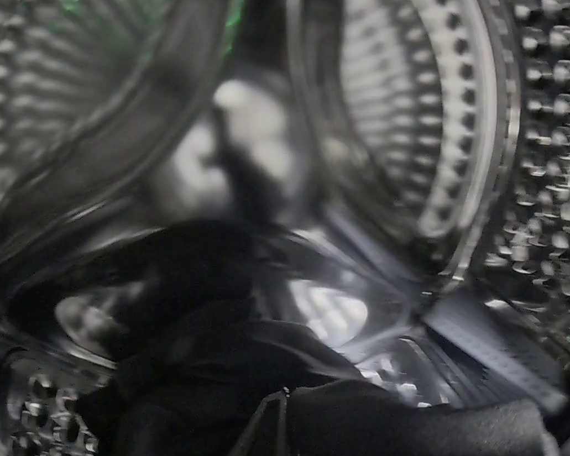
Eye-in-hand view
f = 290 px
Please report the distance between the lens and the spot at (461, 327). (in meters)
Somewhere near 0.215 meters.
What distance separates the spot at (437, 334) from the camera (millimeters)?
Maybe 242 millimeters.
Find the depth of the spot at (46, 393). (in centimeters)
I'd estimate 17.1 centimeters.
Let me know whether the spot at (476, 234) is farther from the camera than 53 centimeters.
No
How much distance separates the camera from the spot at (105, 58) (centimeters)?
That's 13.0 centimeters.
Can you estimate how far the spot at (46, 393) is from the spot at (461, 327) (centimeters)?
It comes to 35.8 centimeters.
